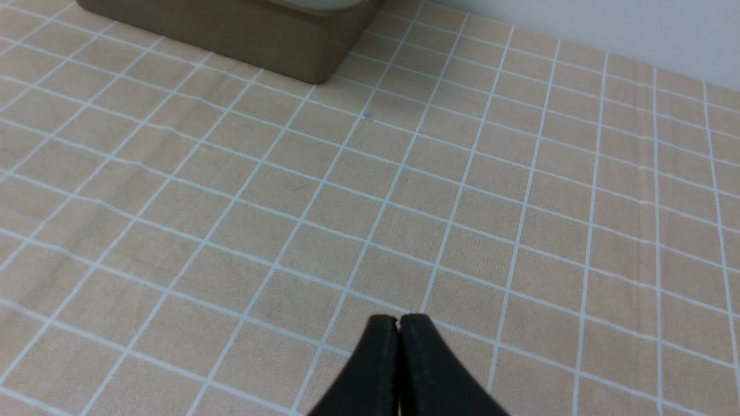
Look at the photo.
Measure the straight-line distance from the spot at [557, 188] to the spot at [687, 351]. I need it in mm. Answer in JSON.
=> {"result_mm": 140}
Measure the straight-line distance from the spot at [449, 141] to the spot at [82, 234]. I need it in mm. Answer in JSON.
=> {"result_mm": 266}
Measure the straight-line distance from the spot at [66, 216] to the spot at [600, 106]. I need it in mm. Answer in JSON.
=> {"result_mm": 429}
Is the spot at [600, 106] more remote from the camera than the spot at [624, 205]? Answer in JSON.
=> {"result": true}
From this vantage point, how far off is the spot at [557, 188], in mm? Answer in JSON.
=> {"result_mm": 399}
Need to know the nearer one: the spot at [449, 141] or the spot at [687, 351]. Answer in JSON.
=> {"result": "spot at [687, 351]"}
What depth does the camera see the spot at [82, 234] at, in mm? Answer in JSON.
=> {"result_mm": 326}
